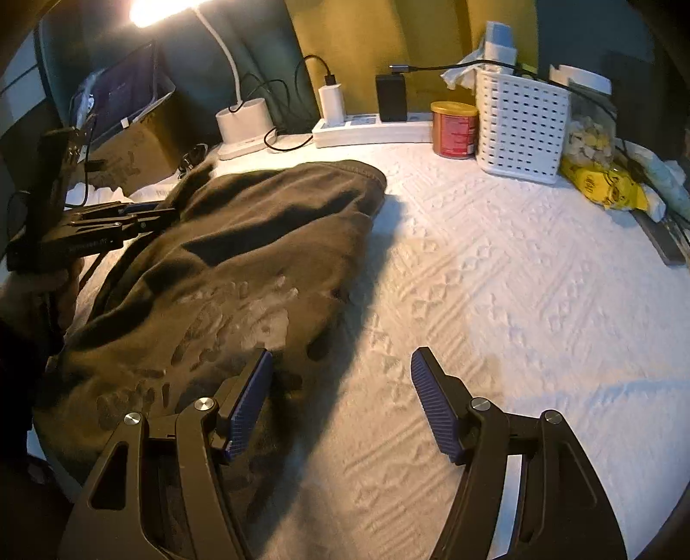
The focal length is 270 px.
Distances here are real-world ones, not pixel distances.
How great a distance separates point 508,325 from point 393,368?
7.3cm

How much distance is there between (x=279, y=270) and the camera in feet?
0.542

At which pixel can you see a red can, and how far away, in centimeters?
(455,129), 24.1 centimeters

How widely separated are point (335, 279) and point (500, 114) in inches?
8.80

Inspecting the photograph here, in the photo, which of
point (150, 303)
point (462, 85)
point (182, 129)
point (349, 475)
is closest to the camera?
point (349, 475)

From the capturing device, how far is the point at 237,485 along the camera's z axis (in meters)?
0.090

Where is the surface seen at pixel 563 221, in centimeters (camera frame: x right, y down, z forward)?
(20.1, -5.5, 17.5)

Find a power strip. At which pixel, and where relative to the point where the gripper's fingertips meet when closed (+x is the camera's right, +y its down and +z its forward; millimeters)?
(371, 129), offset (37, -233, 175)

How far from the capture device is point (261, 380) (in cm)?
9.9

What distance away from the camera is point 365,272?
179 millimetres

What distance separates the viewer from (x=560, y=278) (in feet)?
0.465

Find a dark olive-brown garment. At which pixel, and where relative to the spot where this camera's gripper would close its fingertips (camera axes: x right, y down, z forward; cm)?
[259, 241], offset (-6.1, -6.5, 5.6)

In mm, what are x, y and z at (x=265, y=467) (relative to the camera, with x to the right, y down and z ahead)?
(-36, 87, 99)

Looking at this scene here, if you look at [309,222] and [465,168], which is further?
[465,168]

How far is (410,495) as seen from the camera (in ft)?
0.293

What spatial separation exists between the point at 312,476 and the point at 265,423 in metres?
0.035

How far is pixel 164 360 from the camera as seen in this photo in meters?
0.134

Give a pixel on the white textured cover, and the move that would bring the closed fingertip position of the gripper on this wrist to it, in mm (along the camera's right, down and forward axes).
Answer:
(496, 280), offset (100, -37, 25)

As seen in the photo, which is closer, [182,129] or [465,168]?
[465,168]

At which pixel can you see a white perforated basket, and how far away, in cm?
(522, 125), 18.1 cm

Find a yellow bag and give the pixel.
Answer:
[604, 185]

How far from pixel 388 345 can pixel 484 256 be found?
95 millimetres

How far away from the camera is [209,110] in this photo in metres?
0.380
